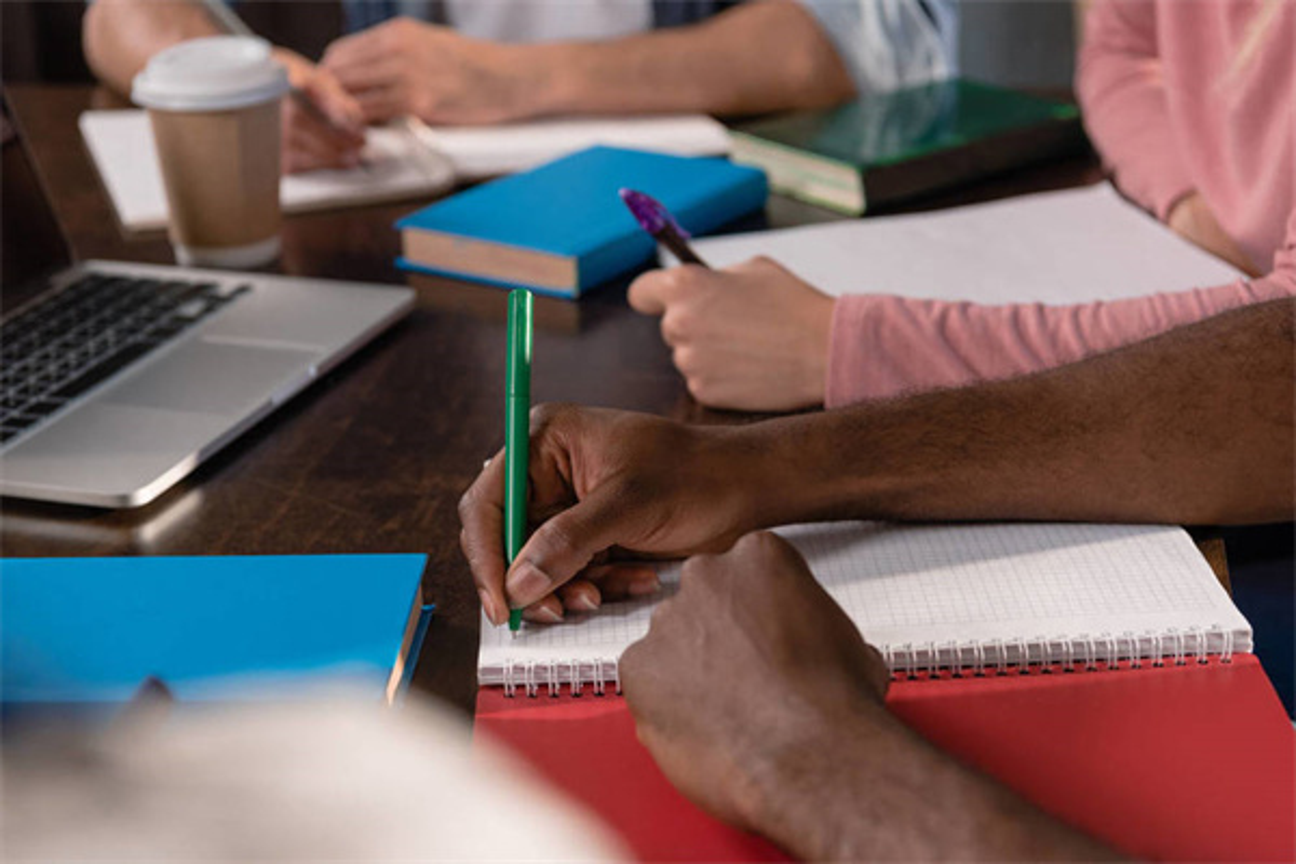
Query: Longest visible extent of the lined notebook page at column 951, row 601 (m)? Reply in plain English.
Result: The estimated length of the lined notebook page at column 951, row 601 is 0.283 metres.
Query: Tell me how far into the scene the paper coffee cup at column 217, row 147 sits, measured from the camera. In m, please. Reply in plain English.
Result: The paper coffee cup at column 217, row 147 appears at a camera distance of 1.147 metres.
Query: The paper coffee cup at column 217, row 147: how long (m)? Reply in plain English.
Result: Tip to tip, the paper coffee cup at column 217, row 147 measures about 0.120 metres.
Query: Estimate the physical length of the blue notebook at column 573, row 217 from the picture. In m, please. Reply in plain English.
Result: Judging from the image, the blue notebook at column 573, row 217 is about 0.201 metres long.
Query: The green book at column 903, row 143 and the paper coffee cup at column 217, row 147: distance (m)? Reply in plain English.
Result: The 3D distance between the green book at column 903, row 143 and the paper coffee cup at column 217, row 147 comes to 0.404 metres.
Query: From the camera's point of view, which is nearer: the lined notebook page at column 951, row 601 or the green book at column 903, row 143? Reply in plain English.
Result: Of the lined notebook page at column 951, row 601 and the green book at column 903, row 143, the lower depth value goes to the lined notebook page.
